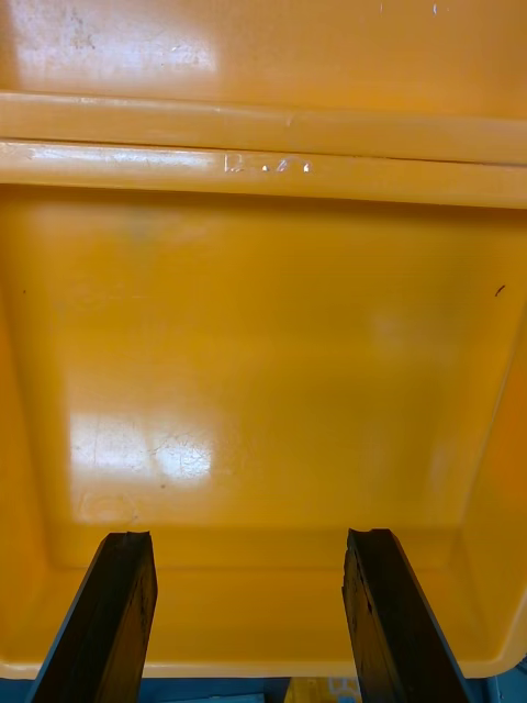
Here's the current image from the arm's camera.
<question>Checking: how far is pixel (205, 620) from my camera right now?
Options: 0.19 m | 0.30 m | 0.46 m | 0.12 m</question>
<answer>0.30 m</answer>
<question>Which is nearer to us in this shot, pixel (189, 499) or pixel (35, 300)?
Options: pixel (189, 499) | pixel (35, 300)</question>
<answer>pixel (35, 300)</answer>
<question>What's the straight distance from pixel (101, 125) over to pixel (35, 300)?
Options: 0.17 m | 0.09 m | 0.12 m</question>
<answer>0.12 m</answer>
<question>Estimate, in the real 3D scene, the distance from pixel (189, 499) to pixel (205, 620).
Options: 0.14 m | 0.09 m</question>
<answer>0.09 m</answer>
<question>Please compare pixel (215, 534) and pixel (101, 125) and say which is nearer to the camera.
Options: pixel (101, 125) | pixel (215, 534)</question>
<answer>pixel (101, 125)</answer>
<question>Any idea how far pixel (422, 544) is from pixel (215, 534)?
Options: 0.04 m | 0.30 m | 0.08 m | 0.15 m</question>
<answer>0.15 m</answer>
